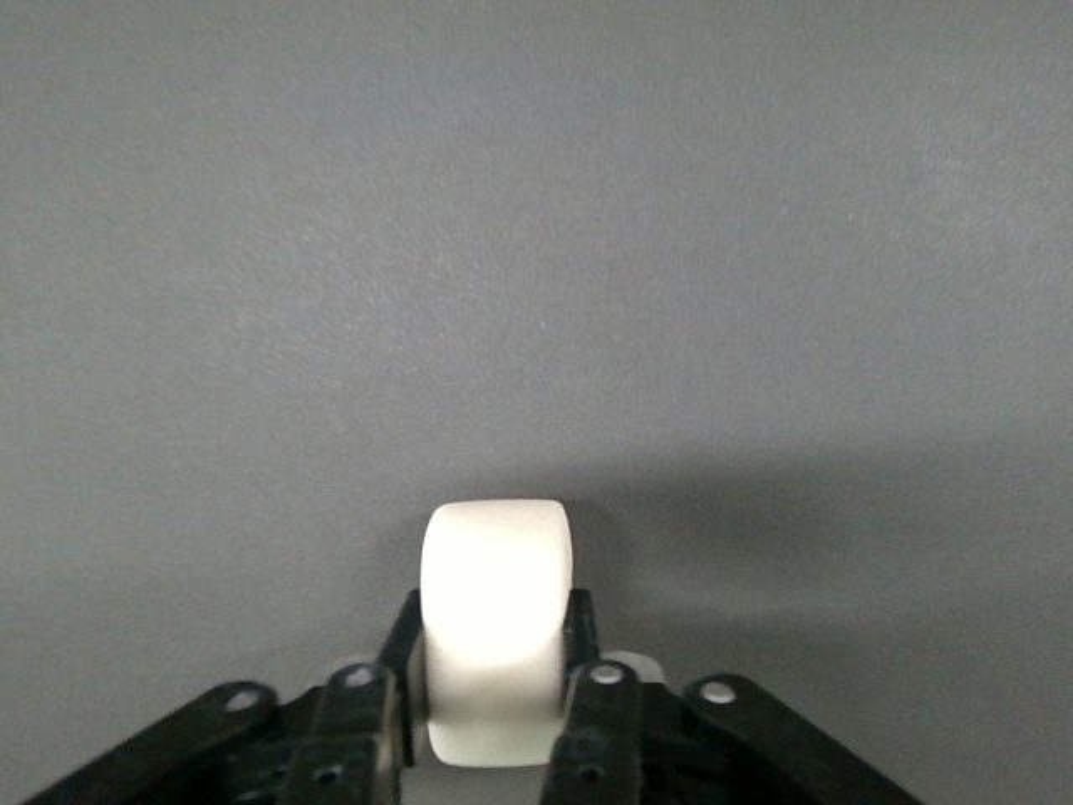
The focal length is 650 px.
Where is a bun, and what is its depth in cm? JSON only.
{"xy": [497, 624], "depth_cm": 13.6}
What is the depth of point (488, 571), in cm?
13.9
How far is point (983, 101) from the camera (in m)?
0.171
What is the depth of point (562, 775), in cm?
8.6
